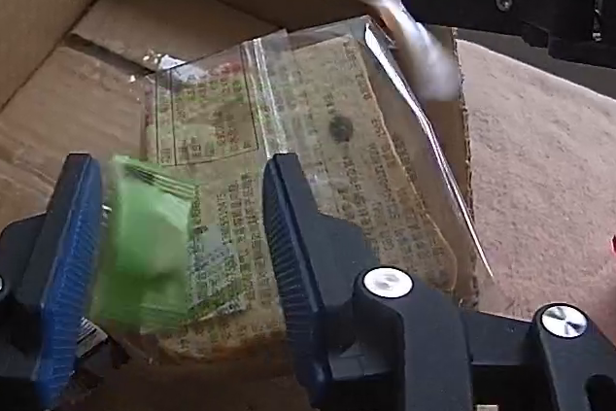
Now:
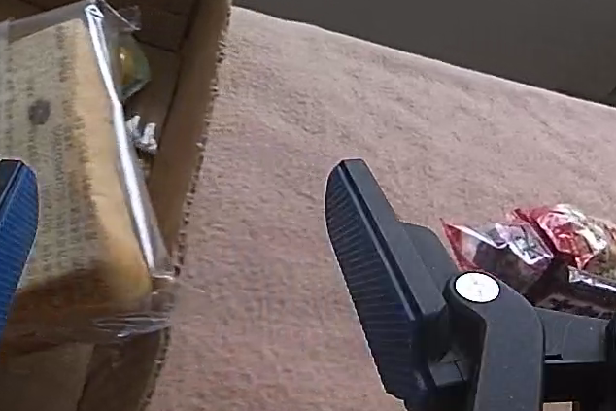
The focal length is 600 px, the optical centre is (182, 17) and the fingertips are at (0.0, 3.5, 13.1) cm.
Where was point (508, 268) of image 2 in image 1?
out of view
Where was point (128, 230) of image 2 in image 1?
[465, 247]
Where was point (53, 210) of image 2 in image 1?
[390, 227]
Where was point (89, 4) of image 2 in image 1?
[365, 21]
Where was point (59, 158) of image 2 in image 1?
[382, 176]
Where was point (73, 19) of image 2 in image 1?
[351, 34]
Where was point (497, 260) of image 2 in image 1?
out of view
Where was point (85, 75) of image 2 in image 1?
[380, 93]
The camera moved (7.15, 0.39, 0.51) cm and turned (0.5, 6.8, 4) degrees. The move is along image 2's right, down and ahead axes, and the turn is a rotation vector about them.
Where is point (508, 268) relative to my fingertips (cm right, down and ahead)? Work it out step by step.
In image 1: out of view, so can't triangulate
Depth by eye ~ 21.9 cm
Right of the camera ~ 14.4 cm
Down from the camera ~ 11.1 cm
Offset = (right, down, depth) - fingertips = (14.4, 11.1, 21.9) - (0.0, 3.5, 13.1) = (14.4, 7.6, 8.8) cm
If I closed now, would that point be between the fingertips? no
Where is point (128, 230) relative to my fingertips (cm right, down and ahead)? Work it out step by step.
In image 1: (465, 247)
Lens distortion: too large to triangulate
Depth by eye ~ 13.6 cm
Right of the camera ~ -1.3 cm
Down from the camera ~ 5.1 cm
Offset = (right, down, depth) - fingertips = (-1.3, 5.1, 13.6) - (0.0, 3.5, 13.1) = (-1.3, 1.6, 0.5) cm
If I closed now, would that point be between the fingertips? maybe
